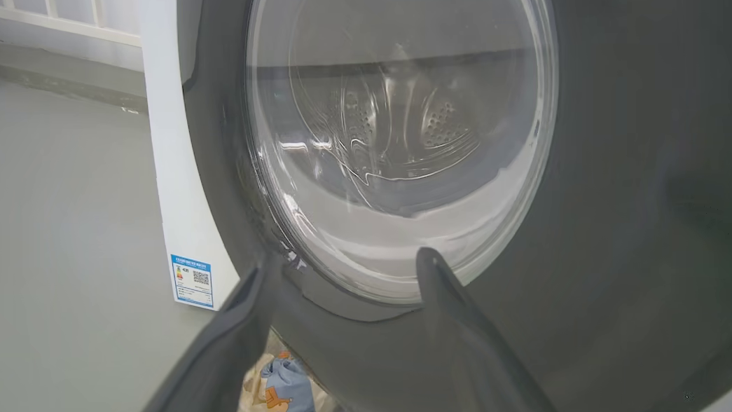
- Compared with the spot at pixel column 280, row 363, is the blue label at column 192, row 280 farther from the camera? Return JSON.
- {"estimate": true}
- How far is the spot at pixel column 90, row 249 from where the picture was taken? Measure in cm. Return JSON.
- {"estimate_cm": 65.8}
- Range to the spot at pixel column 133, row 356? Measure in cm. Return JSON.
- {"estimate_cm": 51.9}
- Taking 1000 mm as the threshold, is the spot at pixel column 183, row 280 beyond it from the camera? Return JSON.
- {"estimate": false}
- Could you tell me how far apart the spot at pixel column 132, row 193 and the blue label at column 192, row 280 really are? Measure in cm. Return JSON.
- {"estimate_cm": 41.6}
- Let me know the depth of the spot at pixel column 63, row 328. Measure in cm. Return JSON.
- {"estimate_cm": 52.5}
